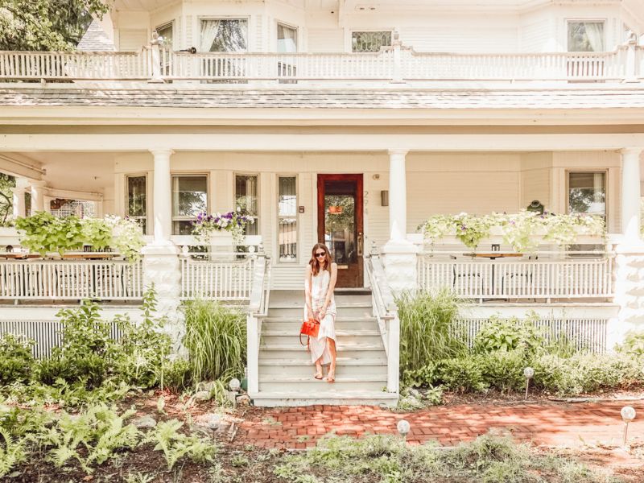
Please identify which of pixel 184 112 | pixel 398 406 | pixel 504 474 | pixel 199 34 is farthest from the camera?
pixel 199 34

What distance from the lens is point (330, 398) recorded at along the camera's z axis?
6.54 metres

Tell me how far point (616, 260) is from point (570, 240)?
3.25 feet

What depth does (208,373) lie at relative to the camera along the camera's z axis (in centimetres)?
705

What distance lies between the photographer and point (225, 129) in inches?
326

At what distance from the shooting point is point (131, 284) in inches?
326

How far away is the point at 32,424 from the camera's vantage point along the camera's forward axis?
16.3ft

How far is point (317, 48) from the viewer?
10.9 m

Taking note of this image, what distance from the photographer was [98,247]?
25.4 ft

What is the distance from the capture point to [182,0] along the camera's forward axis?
10180mm

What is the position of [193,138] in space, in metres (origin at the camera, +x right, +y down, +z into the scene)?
(-2.12, -1.69, 8.22)

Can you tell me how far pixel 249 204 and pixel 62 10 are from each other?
888 cm

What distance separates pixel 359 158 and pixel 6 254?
6.83 meters

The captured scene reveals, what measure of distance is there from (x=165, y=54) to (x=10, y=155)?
176 inches

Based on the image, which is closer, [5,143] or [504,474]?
[504,474]

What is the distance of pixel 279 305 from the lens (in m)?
8.50

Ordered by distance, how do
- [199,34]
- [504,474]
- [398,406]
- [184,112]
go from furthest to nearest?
[199,34] > [184,112] > [398,406] > [504,474]

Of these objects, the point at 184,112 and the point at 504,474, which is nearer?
the point at 504,474

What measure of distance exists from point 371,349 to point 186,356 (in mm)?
2747

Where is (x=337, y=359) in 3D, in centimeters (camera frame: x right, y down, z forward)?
(23, 170, 717)

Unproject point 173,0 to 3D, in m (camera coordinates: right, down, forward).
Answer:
(-3.07, -4.98, 10.29)

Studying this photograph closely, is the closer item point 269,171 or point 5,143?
point 5,143

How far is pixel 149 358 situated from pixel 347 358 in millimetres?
2825
